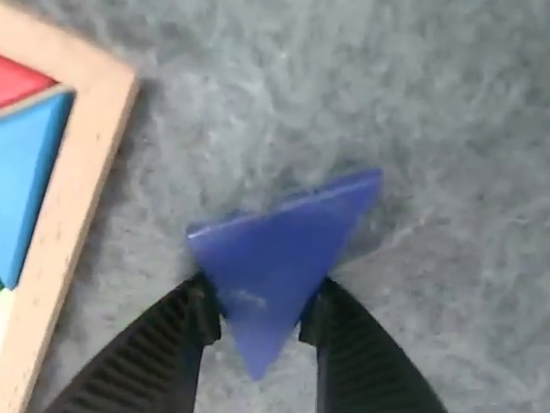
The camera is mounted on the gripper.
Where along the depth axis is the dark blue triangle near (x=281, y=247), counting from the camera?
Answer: Around 10.9 centimeters
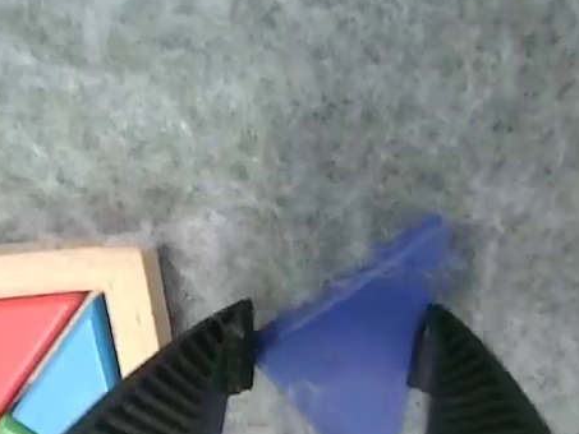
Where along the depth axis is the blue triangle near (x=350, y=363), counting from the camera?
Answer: Around 11.8 centimeters
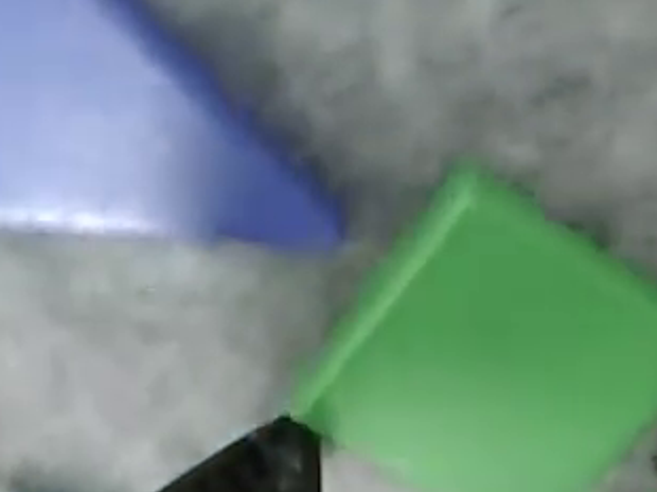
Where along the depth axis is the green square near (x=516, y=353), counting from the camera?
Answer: Around 10.5 centimeters
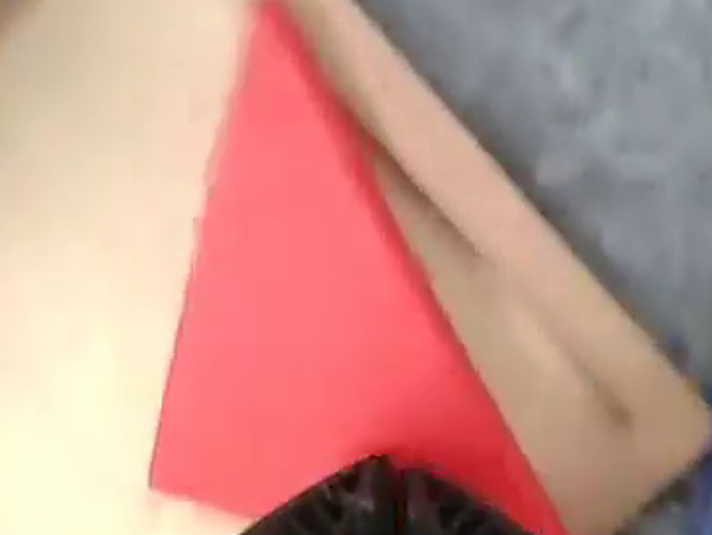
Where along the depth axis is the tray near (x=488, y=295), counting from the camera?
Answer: Around 12.9 centimeters
